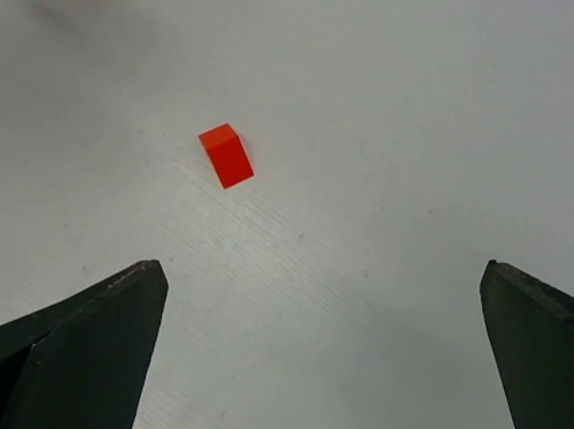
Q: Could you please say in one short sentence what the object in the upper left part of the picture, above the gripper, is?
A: It is a small red block.
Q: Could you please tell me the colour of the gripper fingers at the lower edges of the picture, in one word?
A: Black
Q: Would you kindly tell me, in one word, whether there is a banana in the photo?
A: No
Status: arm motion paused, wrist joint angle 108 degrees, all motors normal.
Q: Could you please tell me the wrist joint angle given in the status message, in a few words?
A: 108 degrees
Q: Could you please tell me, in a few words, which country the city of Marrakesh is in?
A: Morocco
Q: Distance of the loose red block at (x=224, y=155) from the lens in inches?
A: Approximately 15.2 inches.
